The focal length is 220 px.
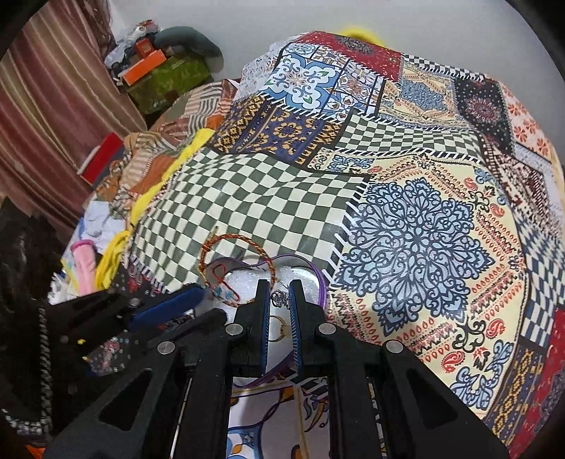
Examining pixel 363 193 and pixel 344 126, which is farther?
pixel 344 126

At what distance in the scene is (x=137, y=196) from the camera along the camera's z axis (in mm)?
525

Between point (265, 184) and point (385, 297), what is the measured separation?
162mm

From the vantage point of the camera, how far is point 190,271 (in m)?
0.198

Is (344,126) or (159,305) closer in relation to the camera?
(159,305)

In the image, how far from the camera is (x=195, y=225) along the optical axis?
21.2 centimetres

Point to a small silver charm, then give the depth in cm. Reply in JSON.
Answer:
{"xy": [281, 298], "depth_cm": 14.8}

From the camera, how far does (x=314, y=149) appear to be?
26.1cm

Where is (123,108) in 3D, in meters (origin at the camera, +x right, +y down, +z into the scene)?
(-1.107, -0.907, 1.105)

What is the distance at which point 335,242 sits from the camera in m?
0.169

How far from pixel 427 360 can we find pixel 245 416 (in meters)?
0.134

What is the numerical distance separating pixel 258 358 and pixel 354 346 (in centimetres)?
3.4

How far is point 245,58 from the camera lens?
42.46 inches

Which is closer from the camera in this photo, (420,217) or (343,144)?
(420,217)

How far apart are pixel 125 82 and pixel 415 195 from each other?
1630mm

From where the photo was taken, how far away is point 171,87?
1016 mm

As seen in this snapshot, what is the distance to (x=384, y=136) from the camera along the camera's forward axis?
0.256 metres

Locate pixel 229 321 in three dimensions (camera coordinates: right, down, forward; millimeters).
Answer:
(-34, 65, 151)
